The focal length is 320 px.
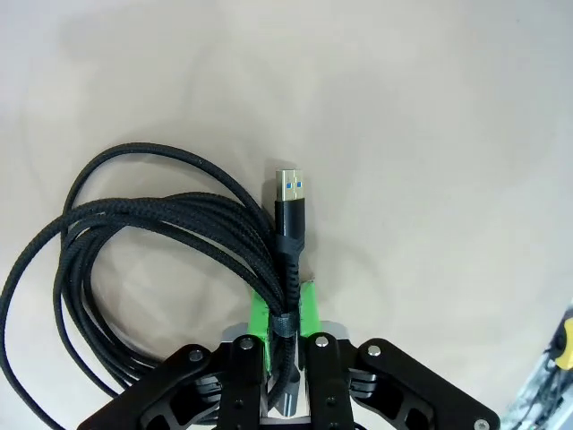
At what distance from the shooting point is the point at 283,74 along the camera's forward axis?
0.12 m

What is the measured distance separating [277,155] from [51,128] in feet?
0.36

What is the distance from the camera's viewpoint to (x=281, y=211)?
0.407 ft

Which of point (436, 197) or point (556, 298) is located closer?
point (436, 197)

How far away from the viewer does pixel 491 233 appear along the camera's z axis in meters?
0.15

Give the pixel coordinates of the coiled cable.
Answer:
(164, 230)

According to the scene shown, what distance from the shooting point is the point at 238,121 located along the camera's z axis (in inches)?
5.03

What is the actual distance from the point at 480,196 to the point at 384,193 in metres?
0.05

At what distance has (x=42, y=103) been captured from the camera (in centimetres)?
11.9

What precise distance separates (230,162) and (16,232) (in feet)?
0.44

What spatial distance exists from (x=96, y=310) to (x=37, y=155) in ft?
0.28

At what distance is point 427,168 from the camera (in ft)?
0.45

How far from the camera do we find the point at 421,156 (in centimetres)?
13.5

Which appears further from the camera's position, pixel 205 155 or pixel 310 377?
pixel 205 155

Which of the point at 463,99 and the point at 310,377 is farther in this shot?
the point at 463,99

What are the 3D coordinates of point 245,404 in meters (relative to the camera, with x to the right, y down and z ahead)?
(-0.010, 0.049, 0.077)

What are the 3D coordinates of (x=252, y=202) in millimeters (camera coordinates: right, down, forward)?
(-13, -8, 132)

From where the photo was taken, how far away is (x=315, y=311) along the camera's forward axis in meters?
0.12
